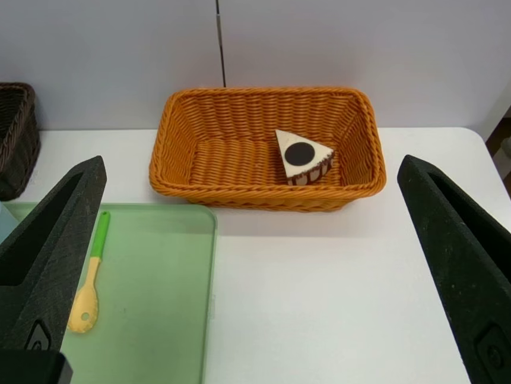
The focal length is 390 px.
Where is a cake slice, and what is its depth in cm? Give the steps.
Pixel: (305, 154)
Endpoints: (282, 159), (330, 148)
Span in pixels = √((330 − 282)² + (159 − 148)²) = 49 px
Real span ≈ 6.6 cm
Depth = focal length × real span / span in pixels = 390 × 6.6 / 49 = 52.5 cm
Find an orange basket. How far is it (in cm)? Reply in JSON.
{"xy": [215, 157], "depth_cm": 61.1}
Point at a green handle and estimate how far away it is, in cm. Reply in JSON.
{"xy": [99, 249], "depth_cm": 52.2}
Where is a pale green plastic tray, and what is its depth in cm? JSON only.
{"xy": [141, 348], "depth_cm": 44.9}
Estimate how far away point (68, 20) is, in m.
0.520
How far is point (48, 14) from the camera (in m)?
0.514
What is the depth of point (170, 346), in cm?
44.8
